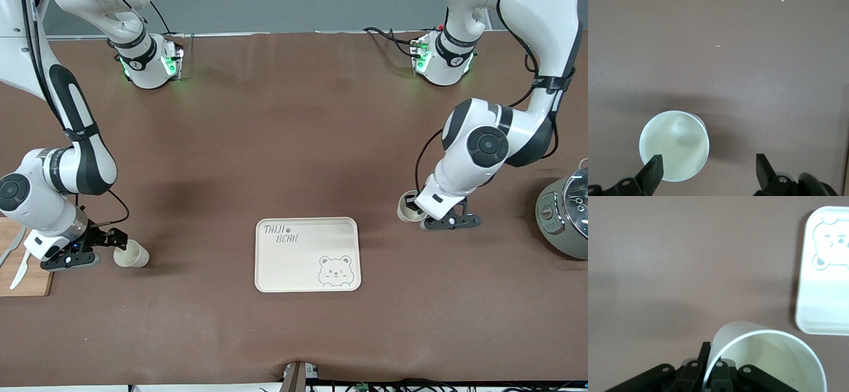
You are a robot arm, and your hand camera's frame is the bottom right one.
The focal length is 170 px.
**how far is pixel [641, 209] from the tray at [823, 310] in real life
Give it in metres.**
0.376 metres

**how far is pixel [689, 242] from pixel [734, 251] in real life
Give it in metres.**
0.083 metres

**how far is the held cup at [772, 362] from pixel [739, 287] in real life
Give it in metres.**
0.160 metres

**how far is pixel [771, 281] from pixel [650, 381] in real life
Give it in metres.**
0.254 metres

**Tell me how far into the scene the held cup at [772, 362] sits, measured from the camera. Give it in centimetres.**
16.7 centimetres

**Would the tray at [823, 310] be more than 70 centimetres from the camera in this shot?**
No

